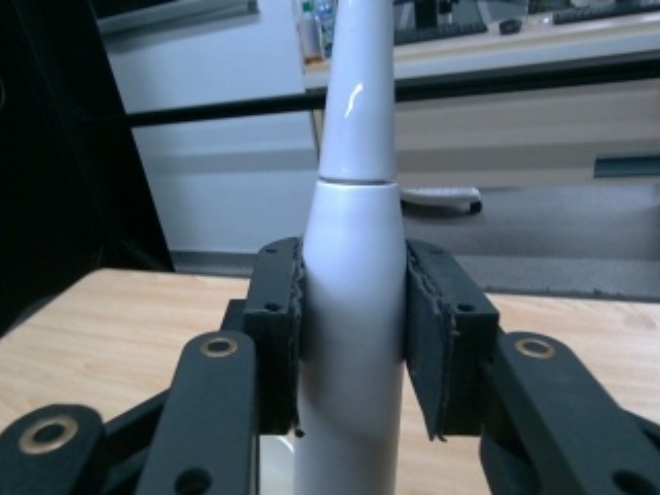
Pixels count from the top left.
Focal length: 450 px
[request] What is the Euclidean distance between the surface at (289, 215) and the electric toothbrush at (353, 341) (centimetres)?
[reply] approx 147.8cm
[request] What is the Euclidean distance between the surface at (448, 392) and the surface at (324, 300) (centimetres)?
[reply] approx 2.9cm
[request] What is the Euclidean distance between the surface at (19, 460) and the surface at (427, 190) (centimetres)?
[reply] approx 190.2cm
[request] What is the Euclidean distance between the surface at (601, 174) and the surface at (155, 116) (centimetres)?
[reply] approx 125.0cm
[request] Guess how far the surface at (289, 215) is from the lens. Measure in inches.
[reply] 61.3in from the camera.
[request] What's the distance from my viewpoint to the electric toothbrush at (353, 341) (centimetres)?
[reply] 9.2cm from the camera.
